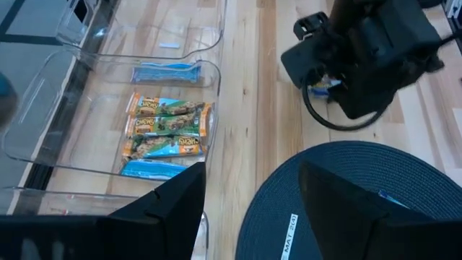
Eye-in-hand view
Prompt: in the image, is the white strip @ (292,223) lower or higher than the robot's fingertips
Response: The white strip @ (292,223) is lower in the image.

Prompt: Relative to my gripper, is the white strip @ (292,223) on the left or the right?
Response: Looks like right.

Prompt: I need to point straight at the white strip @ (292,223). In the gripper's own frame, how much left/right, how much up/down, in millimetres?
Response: You'd move 76 mm right and 184 mm down.

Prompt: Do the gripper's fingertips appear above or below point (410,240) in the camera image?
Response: In the camera image, the gripper's fingertips are above point (410,240).

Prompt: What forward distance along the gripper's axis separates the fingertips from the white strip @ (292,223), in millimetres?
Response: 176 mm forward.

